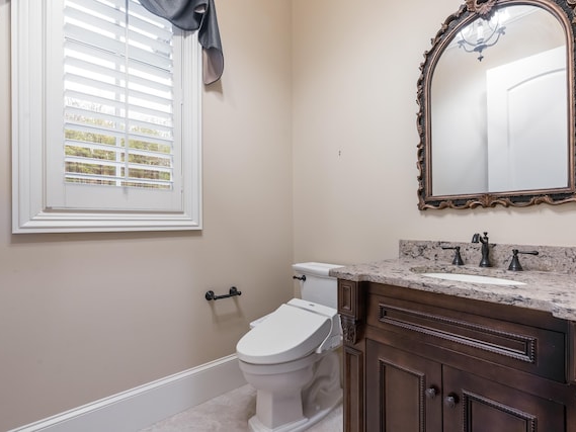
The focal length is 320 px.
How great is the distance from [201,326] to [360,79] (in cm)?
177

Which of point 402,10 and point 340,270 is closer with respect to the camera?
point 340,270

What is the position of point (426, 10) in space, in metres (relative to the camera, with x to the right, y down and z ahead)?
(0.71, -1.05, 1.62)

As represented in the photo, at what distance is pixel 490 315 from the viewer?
0.90 metres

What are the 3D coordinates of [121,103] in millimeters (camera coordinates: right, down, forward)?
(-839, -569, 1642)

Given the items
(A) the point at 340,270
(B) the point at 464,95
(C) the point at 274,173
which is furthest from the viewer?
(C) the point at 274,173

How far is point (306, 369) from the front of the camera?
1588 mm

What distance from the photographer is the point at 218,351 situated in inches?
79.0

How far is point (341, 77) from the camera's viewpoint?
203 cm

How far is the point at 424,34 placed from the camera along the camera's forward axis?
1.63 metres

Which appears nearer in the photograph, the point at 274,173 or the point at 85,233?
the point at 85,233

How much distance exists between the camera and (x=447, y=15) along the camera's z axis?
154cm

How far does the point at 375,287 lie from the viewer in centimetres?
121

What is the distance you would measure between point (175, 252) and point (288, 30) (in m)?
1.78

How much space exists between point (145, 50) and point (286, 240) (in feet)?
4.77

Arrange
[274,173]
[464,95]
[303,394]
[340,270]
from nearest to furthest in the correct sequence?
1. [340,270]
2. [464,95]
3. [303,394]
4. [274,173]

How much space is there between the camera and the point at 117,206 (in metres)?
1.63

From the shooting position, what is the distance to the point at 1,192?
137cm

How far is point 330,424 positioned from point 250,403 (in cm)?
49

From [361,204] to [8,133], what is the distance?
1729mm

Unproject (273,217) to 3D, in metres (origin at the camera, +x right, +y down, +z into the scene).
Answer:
(-0.10, 0.01, 2.28)

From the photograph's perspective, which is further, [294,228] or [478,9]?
[294,228]

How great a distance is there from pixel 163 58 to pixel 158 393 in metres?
1.83
